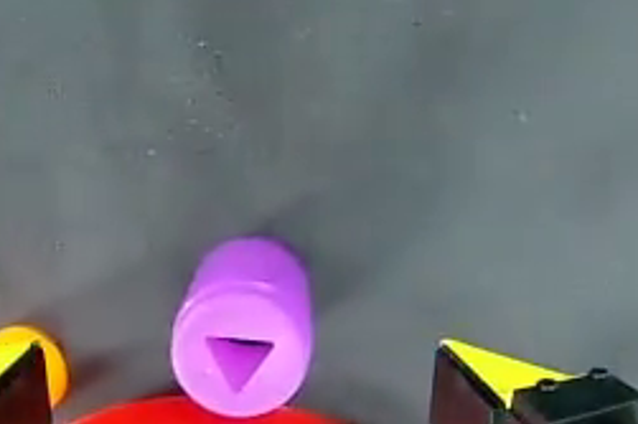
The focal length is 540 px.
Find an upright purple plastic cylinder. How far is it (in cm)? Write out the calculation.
Location: (242, 323)
Opposite edges: (174, 327), (311, 327)
Apparent size = 311 - 174 = 137 px
Actual size: about 2.9 cm
Distance from the camera = focal length * actual size / apparent size = 540 * 2.9 / 137 = 11.4 cm
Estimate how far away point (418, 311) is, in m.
0.157
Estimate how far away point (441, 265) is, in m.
0.156
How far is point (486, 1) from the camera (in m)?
0.154
